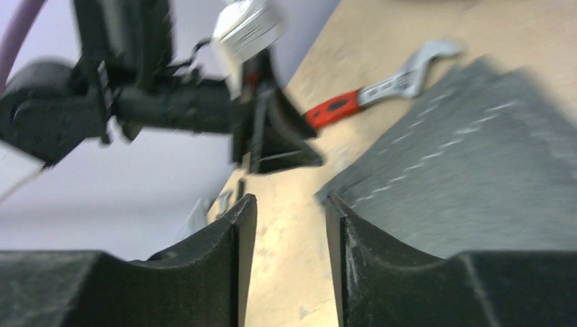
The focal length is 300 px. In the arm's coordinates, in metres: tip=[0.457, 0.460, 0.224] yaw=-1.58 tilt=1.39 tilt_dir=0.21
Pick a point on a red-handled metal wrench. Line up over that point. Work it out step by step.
Red-handled metal wrench: pixel (403, 84)
Where the gripper would land: (459, 239)
Error right in the picture ≈ -0.018 m
Error up in the picture ≈ 0.175 m
Picture right, in the arm's axes = (cos(yaw), sin(yaw)) = (cos(-1.58), sin(-1.58)) = (-0.009, -1.000)
Picture up, in the arm's axes = (-sin(yaw), cos(yaw)) = (1.000, -0.009)
Move = error right × picture right + error up × picture up = -0.018 × (-0.009, -1.000) + 0.175 × (1.000, -0.009) = (0.175, 0.016) m
Goal = tip + move = (0.457, 0.460) + (0.175, 0.016) = (0.632, 0.476) m
Distance to move = √(0.175² + 0.016²) = 0.176 m
Lined up before the move (within 0.02 m)? 0.176 ≥ 0.02, so no
